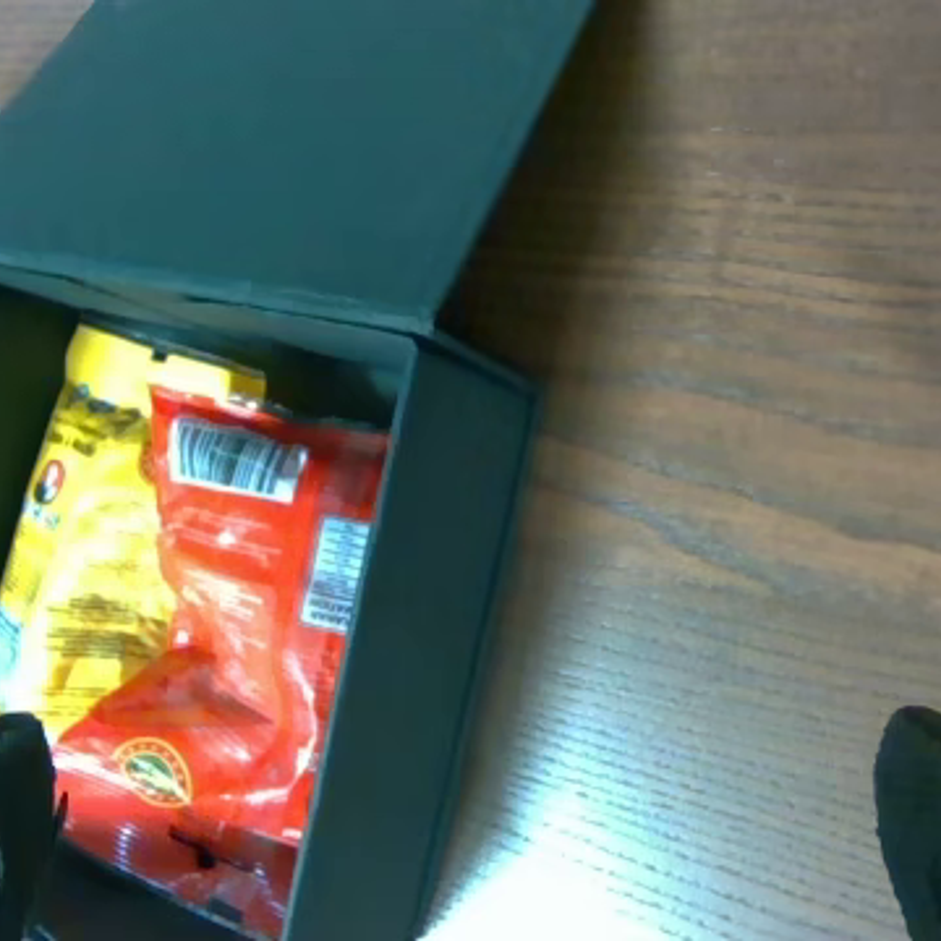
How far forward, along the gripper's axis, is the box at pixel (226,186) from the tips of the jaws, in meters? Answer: 0.173m
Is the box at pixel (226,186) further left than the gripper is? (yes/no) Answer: Yes
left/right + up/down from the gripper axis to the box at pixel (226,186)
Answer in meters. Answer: Left: 0.064m, up: 0.044m
